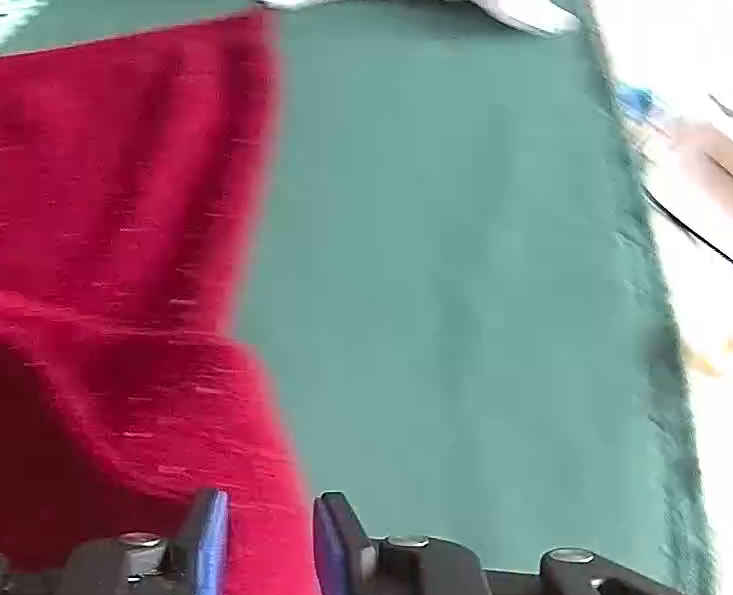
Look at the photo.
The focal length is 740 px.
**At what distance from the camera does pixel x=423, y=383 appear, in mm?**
280 millimetres

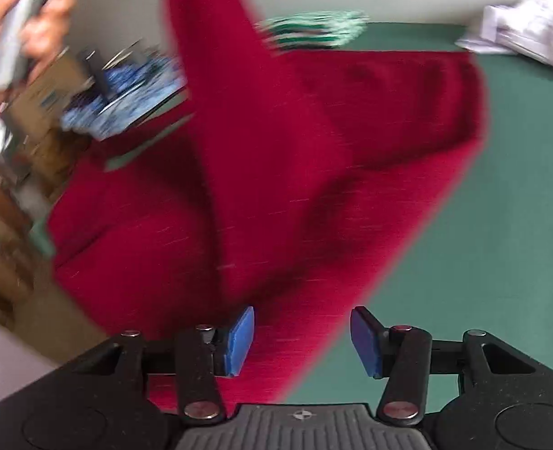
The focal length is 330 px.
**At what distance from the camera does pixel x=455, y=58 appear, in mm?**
416 millimetres

